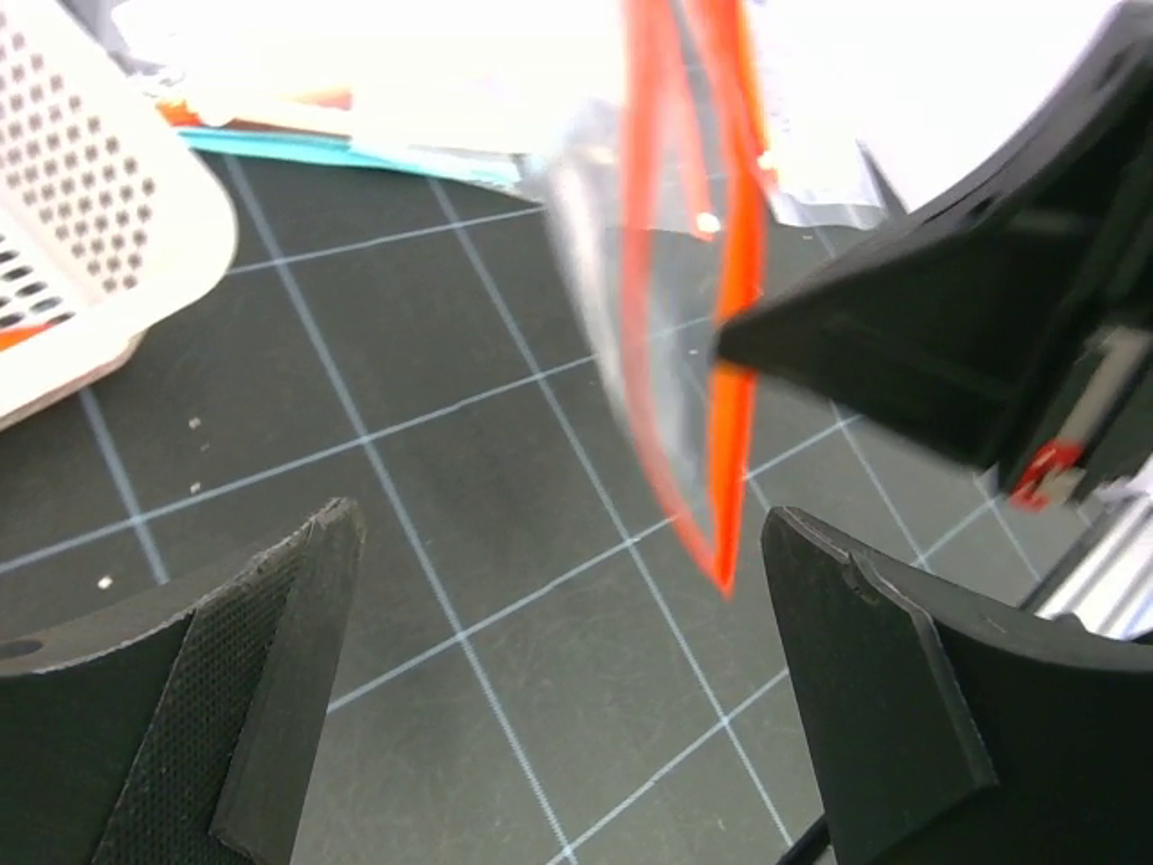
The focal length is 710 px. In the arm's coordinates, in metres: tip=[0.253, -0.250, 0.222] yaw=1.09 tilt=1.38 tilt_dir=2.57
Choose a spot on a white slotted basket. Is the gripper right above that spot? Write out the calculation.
White slotted basket: pixel (118, 226)
Where the gripper would land: (381, 673)
Offset right in the picture: about -0.135 m
Offset up in the picture: about 0.153 m
Picture right, in the arm's axes = (cos(yaw), sin(yaw)) = (cos(1.09), sin(1.09)) = (0.462, 0.887)
Picture up, in the arm's axes = (-sin(yaw), cos(yaw)) = (-0.887, 0.462)
Move = offset right * picture right + offset up * picture up = -0.135 * (0.462, 0.887) + 0.153 * (-0.887, 0.462) = (-0.198, -0.049) m
Goal = tip + move = (0.253, -0.250) + (-0.198, -0.049) = (0.055, -0.299) m
Distance to move = sqrt((-0.198)^2 + (-0.049)^2) = 0.204 m
Lined up (within 0.02 m)? 0.204 >= 0.02, so no
